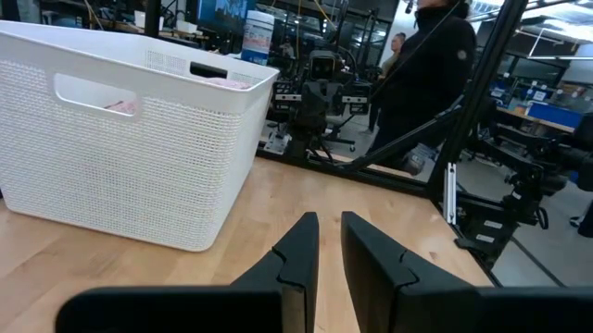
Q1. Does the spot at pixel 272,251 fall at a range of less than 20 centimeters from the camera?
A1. Yep

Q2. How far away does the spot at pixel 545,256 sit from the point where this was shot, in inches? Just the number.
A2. 103

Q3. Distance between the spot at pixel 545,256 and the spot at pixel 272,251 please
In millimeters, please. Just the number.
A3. 3438

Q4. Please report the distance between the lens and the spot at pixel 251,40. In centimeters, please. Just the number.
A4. 120

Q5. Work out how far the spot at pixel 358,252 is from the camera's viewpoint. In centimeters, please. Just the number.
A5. 8

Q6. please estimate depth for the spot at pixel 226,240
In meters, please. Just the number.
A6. 0.42

